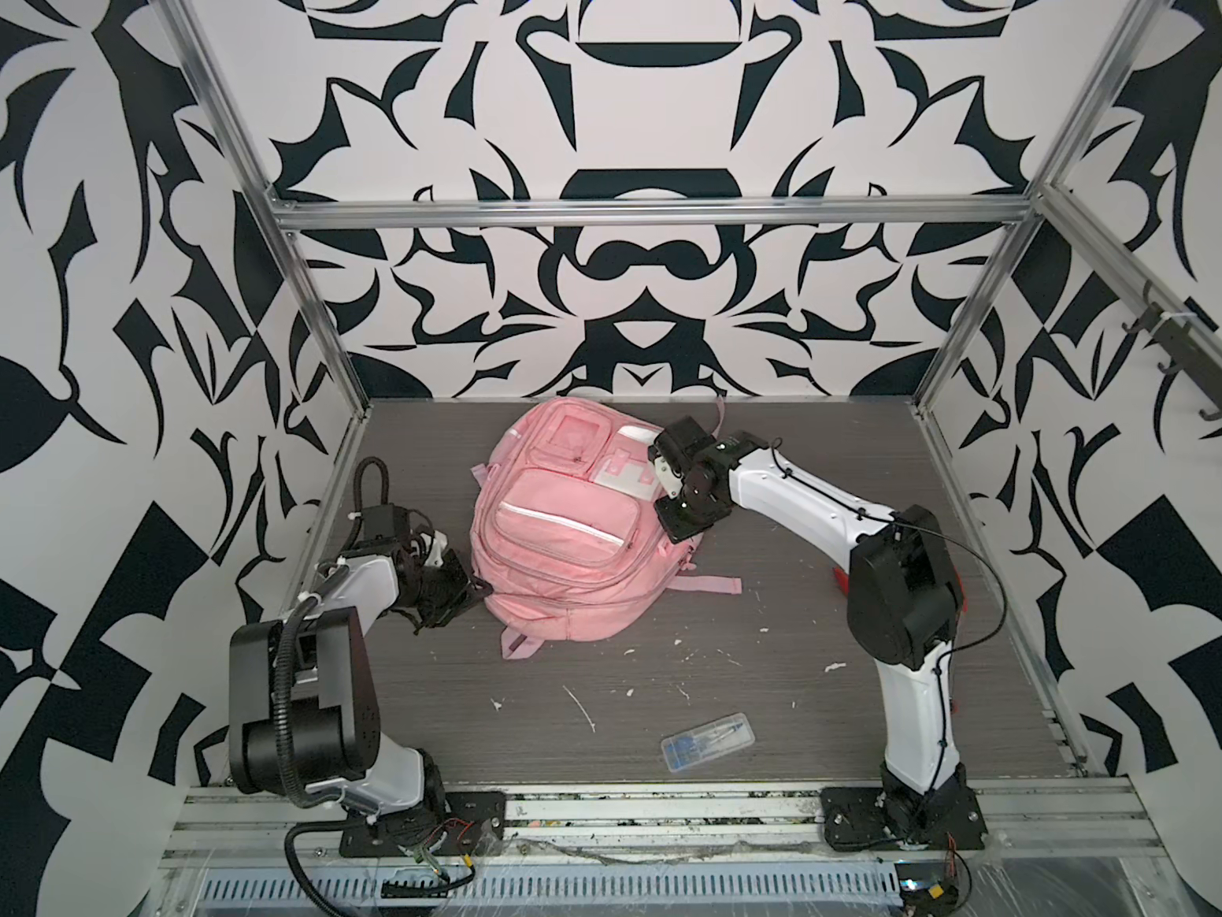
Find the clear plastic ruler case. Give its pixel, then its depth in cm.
(681, 751), 79.9 cm
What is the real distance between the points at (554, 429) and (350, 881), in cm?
70.4
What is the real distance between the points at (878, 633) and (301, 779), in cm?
49.7
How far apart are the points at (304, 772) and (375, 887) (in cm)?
39.2
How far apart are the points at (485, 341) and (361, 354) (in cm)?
25.4
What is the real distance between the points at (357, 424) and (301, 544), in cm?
30.4
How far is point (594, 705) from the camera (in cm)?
85.4
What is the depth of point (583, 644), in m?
0.905
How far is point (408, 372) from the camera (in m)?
1.239
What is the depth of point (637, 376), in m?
1.252
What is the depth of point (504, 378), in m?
1.249
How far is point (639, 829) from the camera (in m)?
0.760
